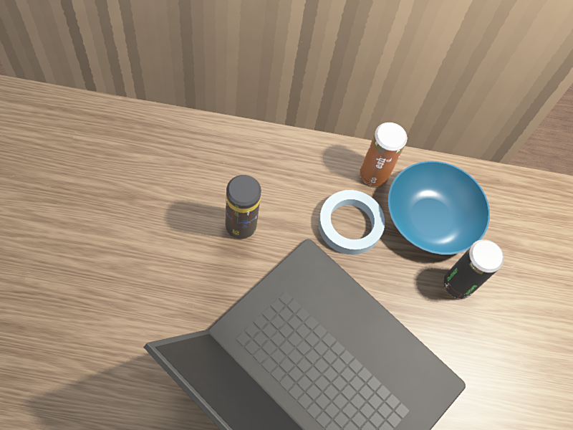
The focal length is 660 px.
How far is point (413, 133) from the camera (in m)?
1.755
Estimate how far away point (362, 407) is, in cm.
99.1
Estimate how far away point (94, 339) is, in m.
1.009
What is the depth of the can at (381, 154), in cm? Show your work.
Real size ~ 5.0 cm
Opposite edges: (369, 148), (396, 161)
Size in the image = sqrt((396 - 369)**2 + (161 - 148)**2) = 30 px
Depth = focal length * real size / size in the image = 660 * 5.0 / 30 = 110.0 cm
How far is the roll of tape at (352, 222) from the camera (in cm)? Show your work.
Real size ~ 10.8 cm
Opposite edges: (322, 207), (379, 236)
Size in the image = sqrt((379 - 322)**2 + (236 - 207)**2) = 64 px
Depth = focal length * real size / size in the image = 660 * 10.8 / 64 = 111.4 cm
